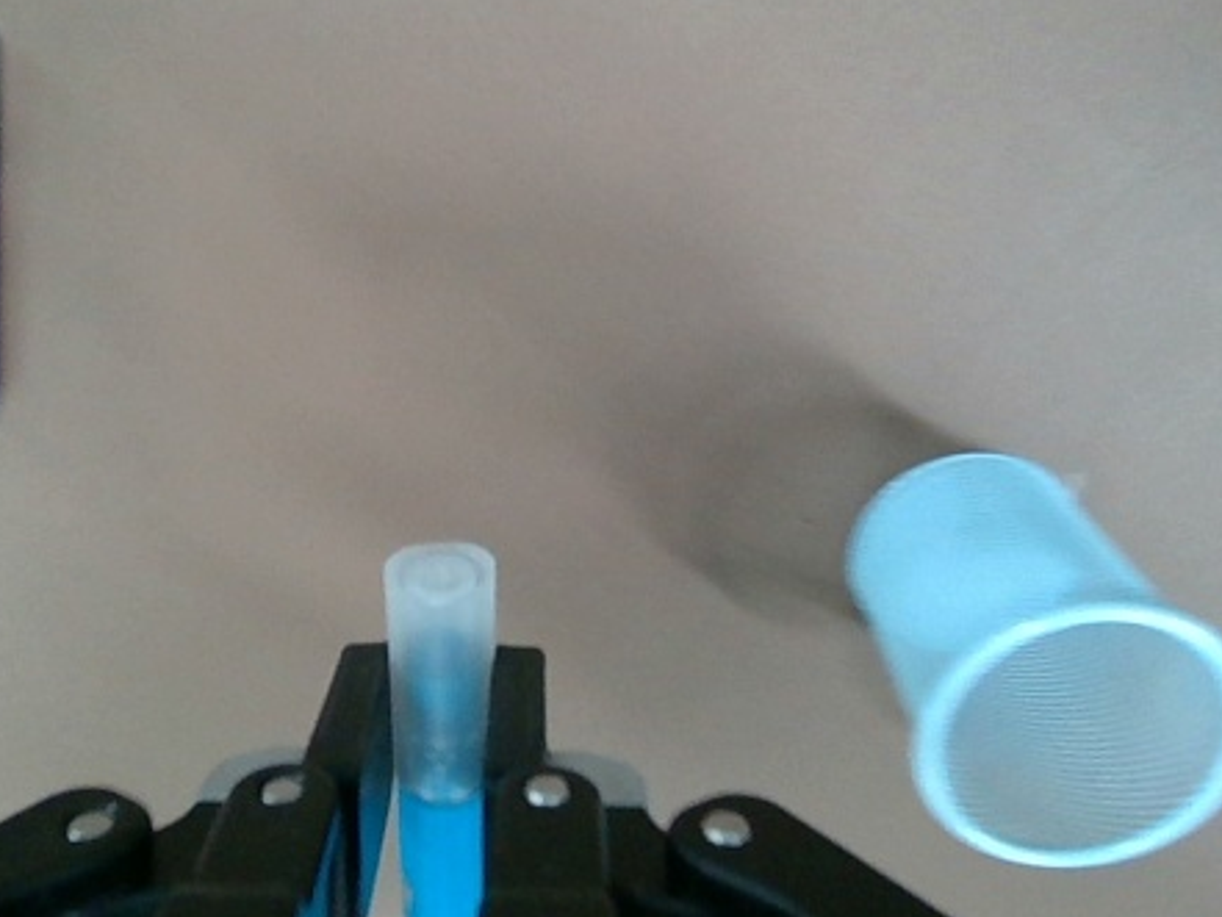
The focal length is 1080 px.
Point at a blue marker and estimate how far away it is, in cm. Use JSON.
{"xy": [436, 669], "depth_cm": 14.4}
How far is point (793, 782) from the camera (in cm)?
42.1
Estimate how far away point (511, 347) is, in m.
0.363
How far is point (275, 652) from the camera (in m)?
0.409
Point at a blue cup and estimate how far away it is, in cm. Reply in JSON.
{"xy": [1026, 627], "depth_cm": 28.5}
